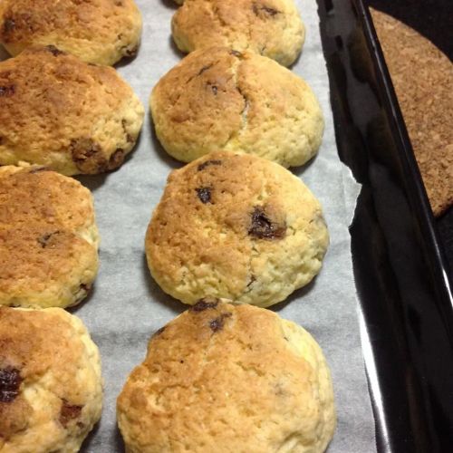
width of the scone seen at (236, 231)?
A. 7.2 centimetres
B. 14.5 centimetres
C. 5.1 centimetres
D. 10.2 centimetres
A. 7.2 centimetres
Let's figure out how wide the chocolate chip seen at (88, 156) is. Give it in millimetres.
13 millimetres
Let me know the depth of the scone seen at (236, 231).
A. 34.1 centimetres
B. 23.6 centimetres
A. 34.1 centimetres
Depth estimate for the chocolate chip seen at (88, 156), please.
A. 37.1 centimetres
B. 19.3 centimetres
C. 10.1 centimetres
A. 37.1 centimetres
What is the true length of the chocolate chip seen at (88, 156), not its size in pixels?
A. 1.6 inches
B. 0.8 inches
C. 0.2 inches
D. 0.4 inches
B. 0.8 inches
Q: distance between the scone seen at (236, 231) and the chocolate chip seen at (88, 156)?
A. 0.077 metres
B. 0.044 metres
A. 0.077 metres
